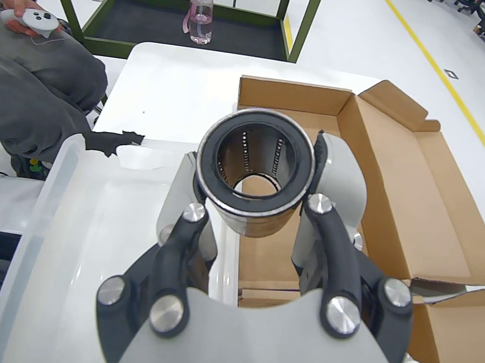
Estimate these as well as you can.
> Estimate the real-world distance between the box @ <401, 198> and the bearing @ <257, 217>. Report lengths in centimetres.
32 centimetres
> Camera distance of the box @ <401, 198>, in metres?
0.34 metres
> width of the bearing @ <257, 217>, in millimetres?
53 millimetres
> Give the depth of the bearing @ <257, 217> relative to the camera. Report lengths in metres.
0.10 metres
